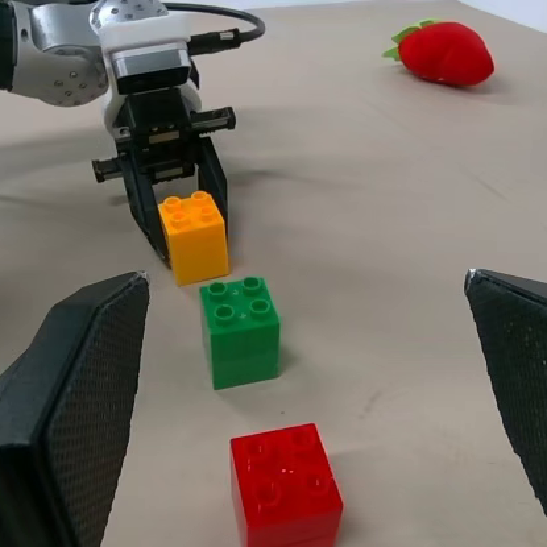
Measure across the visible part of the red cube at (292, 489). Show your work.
Real span ≈ 3.3 cm
Endpoints: (234, 500), (337, 482)
Span in the image = √((337 − 234)² + (500 − 482)²) = 105 px
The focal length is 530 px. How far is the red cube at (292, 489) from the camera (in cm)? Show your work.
Depth = focal length × real span ÷ span in the image = 530 × 3.3 ÷ 105 = 16.7 cm
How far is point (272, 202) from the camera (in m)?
0.371
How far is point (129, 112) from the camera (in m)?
0.312
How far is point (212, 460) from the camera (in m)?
0.212
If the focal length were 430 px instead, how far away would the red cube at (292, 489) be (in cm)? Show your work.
Depth = focal length × real span ÷ span in the image = 430 × 3.3 ÷ 105 = 13.5 cm
